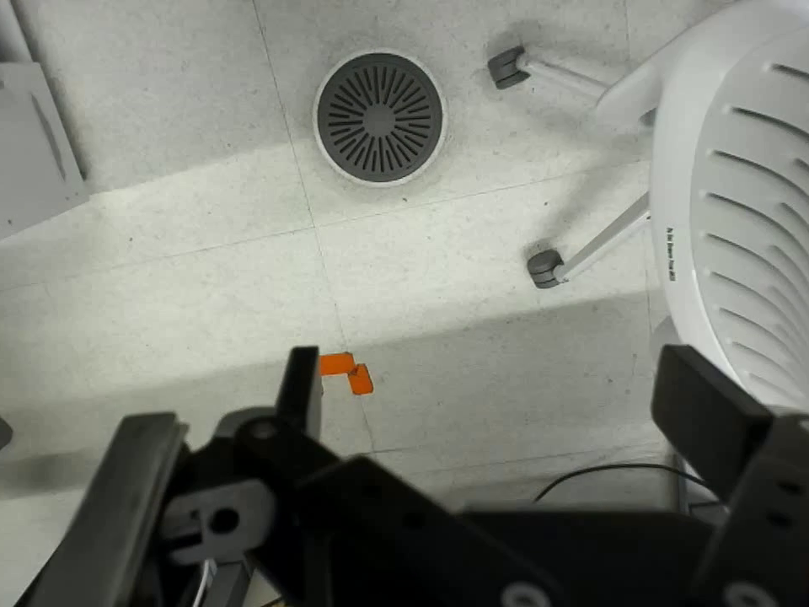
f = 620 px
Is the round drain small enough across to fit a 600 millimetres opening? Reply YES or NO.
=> YES
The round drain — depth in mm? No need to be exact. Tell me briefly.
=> Close to 1124 millimetres.
